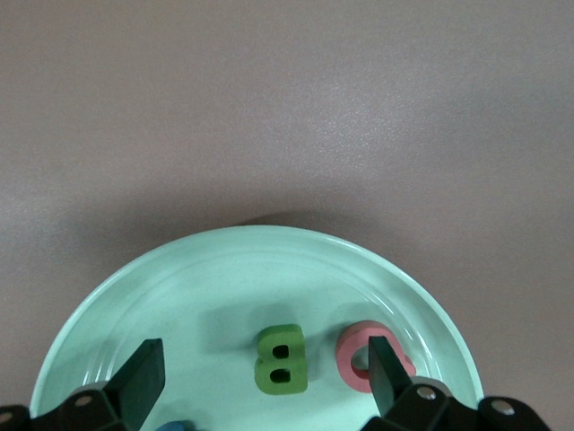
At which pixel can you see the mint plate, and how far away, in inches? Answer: (x=180, y=279), 6.3 inches
